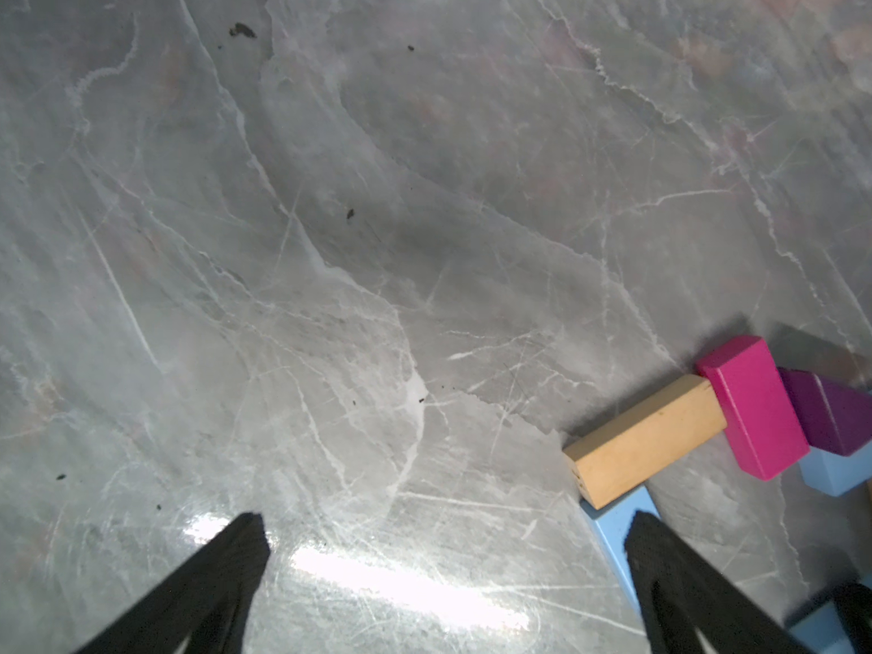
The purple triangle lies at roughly 17.3 cm from the camera.
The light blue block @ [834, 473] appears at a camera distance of 19.0 cm.
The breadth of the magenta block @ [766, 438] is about 3.2 cm.
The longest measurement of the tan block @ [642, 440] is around 7.7 cm.
